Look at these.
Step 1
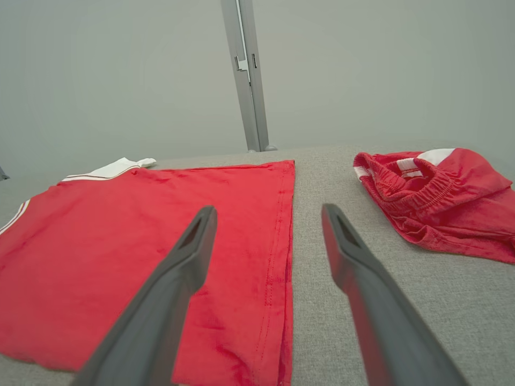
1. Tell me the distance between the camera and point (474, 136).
28.8 in
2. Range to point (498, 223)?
8.8 in
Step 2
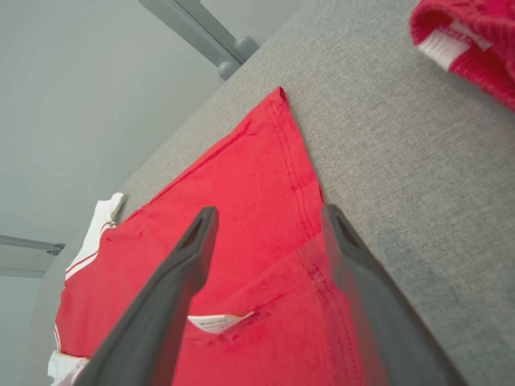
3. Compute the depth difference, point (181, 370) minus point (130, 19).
-10.8 in
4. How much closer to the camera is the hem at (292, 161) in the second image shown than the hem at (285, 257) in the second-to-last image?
2.7 in
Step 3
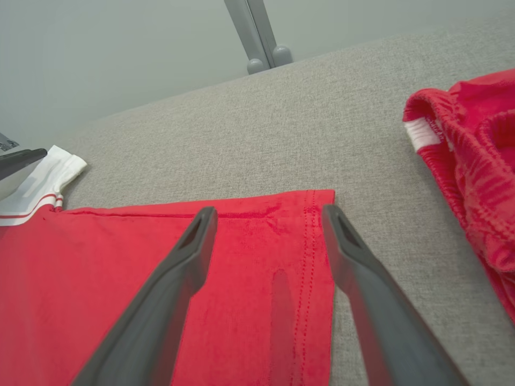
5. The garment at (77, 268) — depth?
8.1 in
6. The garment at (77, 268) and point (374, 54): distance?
12.6 in
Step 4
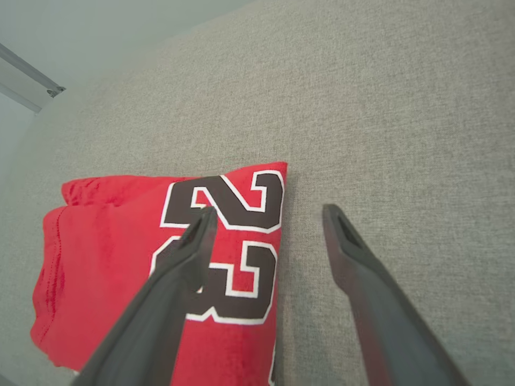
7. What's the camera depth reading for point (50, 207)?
12.5 in
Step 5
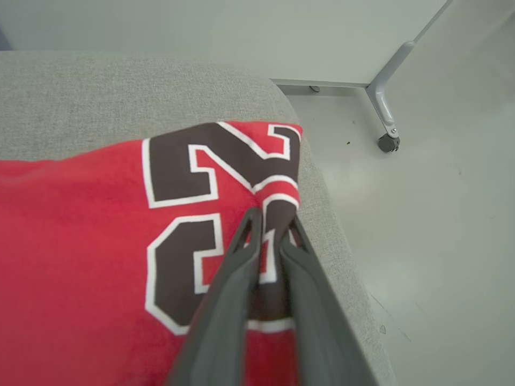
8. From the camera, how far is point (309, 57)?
27.2 in
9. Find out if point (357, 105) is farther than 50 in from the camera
Nope
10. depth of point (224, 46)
23.5 in
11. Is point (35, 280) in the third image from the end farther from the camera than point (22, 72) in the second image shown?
Nope
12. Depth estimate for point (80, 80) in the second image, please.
20.5 in
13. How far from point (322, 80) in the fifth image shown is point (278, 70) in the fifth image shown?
6.1 in
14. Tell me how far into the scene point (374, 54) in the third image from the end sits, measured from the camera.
9.7 in
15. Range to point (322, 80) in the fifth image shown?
30.7 in
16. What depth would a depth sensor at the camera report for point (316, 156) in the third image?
7.5 in
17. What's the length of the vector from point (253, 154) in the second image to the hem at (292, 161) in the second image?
1.5 in
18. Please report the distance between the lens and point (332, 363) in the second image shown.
4.9 in
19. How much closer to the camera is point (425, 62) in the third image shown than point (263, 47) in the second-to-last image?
1.6 in
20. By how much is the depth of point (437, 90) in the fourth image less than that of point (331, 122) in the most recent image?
23.7 in
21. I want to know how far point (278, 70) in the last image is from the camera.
27.9 in
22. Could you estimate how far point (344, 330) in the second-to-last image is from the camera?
5.4 in
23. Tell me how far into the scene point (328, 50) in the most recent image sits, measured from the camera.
26.9 in
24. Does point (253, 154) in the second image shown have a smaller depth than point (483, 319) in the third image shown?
Nope
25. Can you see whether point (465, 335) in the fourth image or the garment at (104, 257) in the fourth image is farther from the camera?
The garment at (104, 257) in the fourth image
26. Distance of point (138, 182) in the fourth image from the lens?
8.5 in
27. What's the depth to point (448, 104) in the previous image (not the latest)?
6.0 in
